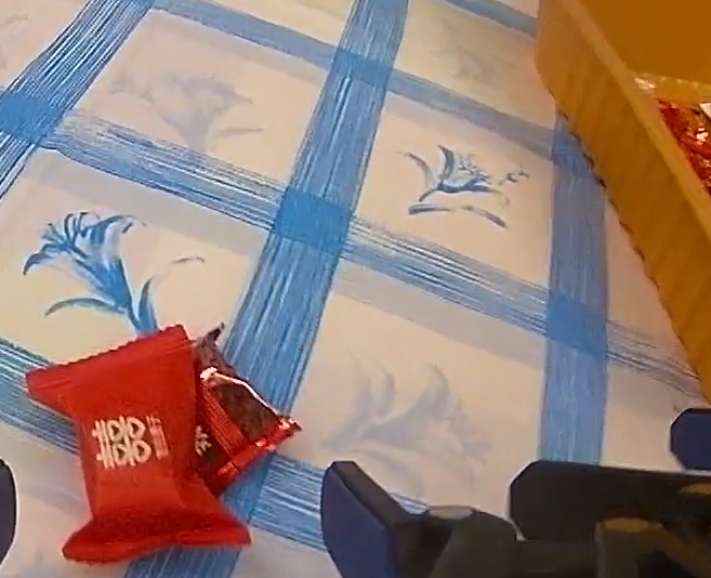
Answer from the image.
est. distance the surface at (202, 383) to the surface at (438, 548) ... 140 mm
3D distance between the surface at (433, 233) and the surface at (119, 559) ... 187 mm
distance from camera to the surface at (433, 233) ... 328 mm
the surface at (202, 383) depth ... 230 mm
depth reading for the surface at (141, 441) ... 201 mm
